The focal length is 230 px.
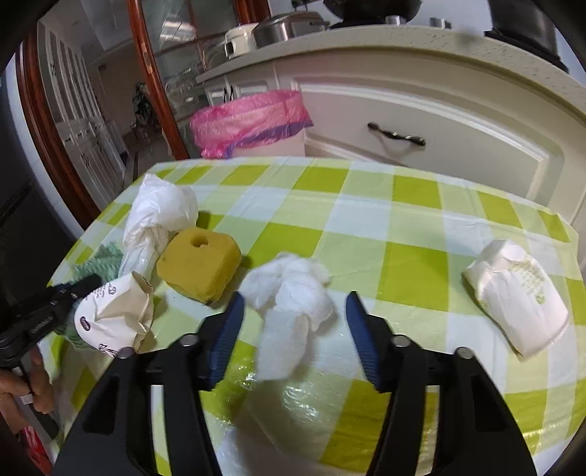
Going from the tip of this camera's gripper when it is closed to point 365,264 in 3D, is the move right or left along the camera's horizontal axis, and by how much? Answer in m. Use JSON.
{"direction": "right", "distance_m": 0.053}

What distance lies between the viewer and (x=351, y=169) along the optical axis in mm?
266

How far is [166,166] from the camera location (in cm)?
42.4

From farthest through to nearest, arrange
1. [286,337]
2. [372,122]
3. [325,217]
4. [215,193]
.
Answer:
[372,122] → [215,193] → [325,217] → [286,337]

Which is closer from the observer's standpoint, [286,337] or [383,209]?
[286,337]

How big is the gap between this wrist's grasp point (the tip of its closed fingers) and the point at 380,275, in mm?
70

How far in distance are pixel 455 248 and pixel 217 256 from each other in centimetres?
19.4

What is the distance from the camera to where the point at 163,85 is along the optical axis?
916 mm

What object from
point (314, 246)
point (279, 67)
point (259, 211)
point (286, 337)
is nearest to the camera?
point (286, 337)

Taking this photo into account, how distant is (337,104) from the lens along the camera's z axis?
1.403 feet

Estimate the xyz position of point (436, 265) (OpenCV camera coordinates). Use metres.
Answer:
(0.112, 0.018, 0.154)

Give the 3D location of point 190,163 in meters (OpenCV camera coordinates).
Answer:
(-0.204, -0.154, 0.390)

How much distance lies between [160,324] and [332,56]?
20.34 inches

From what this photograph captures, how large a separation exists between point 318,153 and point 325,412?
59.1cm

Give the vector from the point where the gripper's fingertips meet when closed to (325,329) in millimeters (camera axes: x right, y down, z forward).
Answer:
(19, 20, 9)

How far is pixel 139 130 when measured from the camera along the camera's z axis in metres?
3.817

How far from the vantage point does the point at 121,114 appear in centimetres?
326.0

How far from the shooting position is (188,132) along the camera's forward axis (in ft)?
3.996

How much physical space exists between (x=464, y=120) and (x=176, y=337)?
443mm

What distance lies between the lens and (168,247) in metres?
0.176

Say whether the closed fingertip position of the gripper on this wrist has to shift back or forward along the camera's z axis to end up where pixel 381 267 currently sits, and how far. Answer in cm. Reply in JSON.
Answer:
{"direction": "forward", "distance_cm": 3.4}

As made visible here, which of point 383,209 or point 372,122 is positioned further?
point 372,122

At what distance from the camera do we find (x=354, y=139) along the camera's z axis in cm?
45.7

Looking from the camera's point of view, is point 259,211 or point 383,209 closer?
point 383,209

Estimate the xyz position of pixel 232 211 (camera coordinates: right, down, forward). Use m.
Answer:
(-0.069, -0.034, 0.245)

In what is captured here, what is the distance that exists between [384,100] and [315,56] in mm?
190

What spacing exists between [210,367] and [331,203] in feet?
0.628
